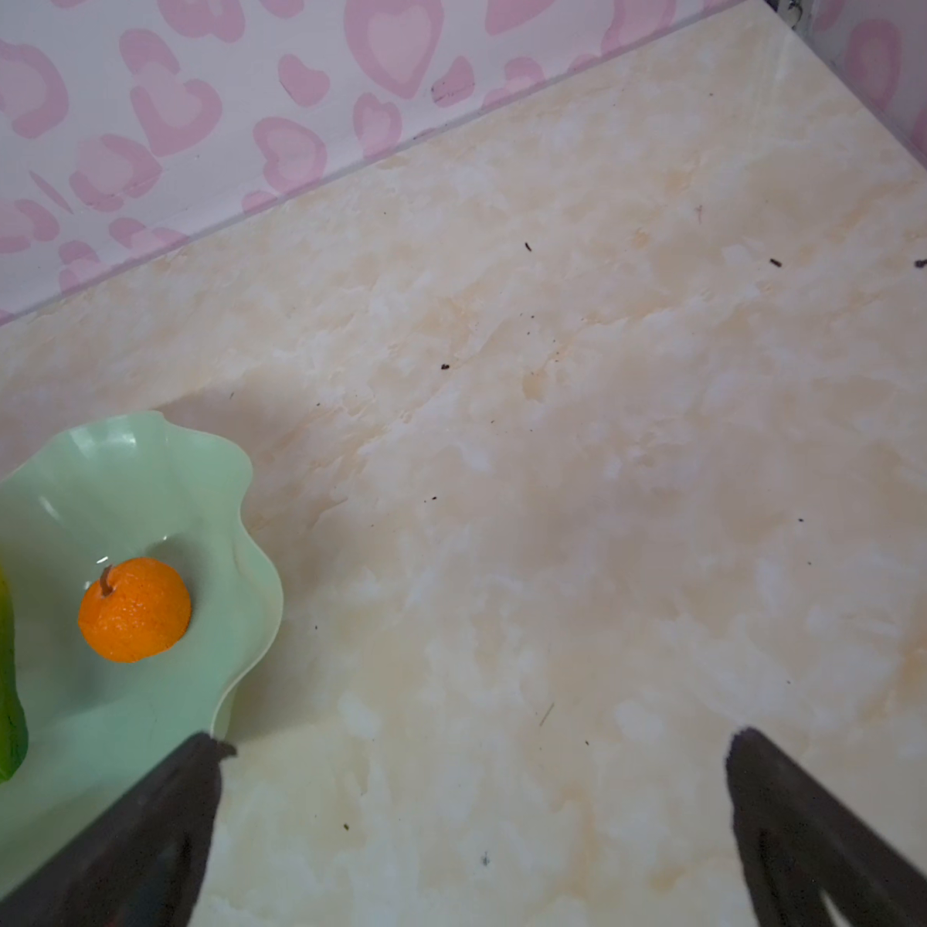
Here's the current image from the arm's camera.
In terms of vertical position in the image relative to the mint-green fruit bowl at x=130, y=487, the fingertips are further down.
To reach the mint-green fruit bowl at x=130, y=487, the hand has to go left.
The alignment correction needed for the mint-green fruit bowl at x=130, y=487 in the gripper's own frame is 189 mm left and 57 mm down.
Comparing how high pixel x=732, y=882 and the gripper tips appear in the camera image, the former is lower.
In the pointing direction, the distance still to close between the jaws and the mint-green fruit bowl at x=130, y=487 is 198 mm.
